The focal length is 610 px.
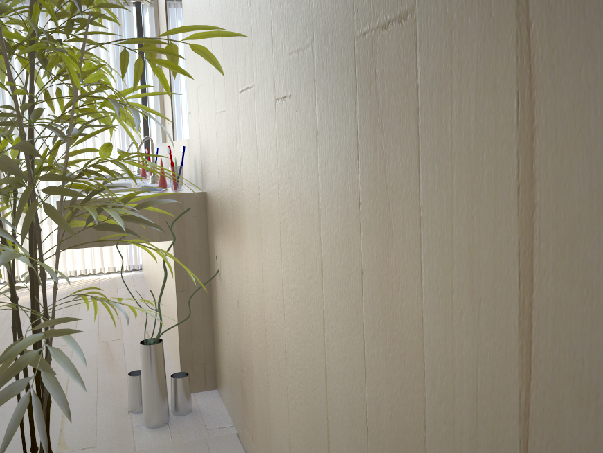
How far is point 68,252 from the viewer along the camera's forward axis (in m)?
4.56

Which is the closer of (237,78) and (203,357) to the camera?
(237,78)

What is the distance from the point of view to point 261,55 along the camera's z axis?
1395mm

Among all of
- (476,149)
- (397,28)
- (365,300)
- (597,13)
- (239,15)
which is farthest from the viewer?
(239,15)

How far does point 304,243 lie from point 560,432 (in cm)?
70

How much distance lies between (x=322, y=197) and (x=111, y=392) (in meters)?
1.71

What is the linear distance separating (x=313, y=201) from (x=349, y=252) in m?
0.18

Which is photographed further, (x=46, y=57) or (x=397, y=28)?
(x=46, y=57)

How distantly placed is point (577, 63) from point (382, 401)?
0.58m

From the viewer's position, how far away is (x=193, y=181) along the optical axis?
8.57ft

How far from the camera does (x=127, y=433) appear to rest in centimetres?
207

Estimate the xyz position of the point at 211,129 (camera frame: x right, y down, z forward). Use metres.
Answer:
(-0.31, -0.34, 2.10)

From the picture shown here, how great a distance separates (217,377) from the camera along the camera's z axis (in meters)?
2.37

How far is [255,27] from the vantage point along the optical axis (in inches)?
56.3

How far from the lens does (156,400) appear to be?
82.3 inches

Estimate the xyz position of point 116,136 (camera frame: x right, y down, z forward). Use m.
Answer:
(-1.39, -0.68, 4.57)

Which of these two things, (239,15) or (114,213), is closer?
(114,213)

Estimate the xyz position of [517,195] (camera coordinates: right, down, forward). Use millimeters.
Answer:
(200, -29, 570)

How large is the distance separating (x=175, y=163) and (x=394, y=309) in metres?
1.88

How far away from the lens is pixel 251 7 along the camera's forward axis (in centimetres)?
145

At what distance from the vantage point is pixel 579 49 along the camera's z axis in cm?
48

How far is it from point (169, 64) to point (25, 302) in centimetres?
333

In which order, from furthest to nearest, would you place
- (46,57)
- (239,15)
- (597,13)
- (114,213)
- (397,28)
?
(239,15) → (46,57) → (114,213) → (397,28) → (597,13)
